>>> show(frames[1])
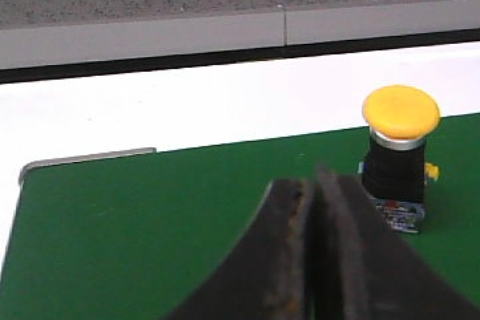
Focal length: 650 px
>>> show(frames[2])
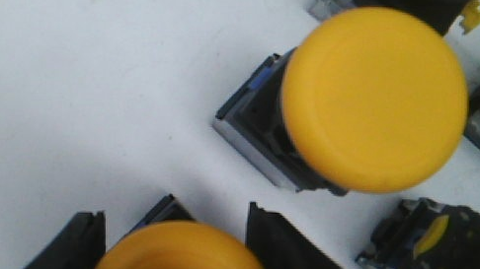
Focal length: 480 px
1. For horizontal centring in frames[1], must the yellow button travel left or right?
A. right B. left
B. left
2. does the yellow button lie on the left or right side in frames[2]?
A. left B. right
B. right
